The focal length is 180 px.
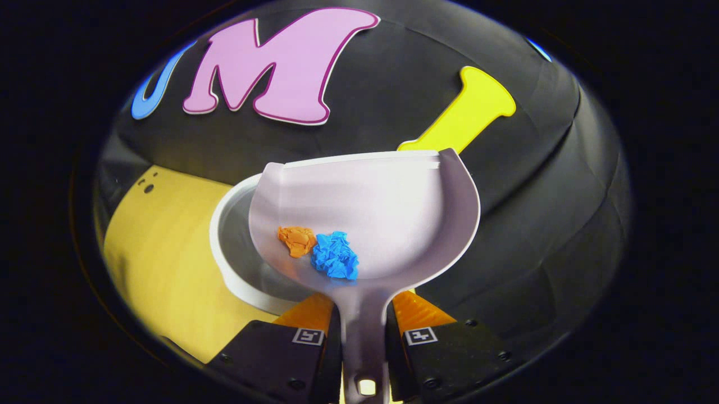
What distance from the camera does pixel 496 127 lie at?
11.25 inches

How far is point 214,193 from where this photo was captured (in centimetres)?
45.5

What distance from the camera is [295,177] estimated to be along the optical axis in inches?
7.42

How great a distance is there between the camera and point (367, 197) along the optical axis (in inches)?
6.83

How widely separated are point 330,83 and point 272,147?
0.214 m

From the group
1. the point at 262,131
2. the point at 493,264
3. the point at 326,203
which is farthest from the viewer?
the point at 493,264

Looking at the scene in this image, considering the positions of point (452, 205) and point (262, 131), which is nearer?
point (452, 205)

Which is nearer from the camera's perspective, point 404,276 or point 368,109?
point 404,276

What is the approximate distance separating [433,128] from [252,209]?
365 millimetres

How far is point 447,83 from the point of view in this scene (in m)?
0.233

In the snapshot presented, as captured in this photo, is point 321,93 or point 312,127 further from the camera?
point 312,127

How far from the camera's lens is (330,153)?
392mm

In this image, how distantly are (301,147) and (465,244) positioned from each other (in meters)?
0.382

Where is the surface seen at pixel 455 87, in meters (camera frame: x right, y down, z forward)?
(0.183, -0.258, 0.235)

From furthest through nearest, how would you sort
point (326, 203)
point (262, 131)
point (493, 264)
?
point (493, 264) → point (262, 131) → point (326, 203)

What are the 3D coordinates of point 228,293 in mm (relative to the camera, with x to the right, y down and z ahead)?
(-294, 220, 272)

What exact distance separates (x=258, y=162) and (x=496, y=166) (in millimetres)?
646

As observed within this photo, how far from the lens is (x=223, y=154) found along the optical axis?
0.359m

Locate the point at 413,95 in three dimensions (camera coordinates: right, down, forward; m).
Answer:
(0.099, -0.238, 0.268)

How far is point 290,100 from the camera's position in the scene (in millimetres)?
269

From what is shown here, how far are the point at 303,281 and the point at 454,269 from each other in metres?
0.744

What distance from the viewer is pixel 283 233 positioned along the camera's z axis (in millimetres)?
164

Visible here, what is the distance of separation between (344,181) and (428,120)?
265 millimetres
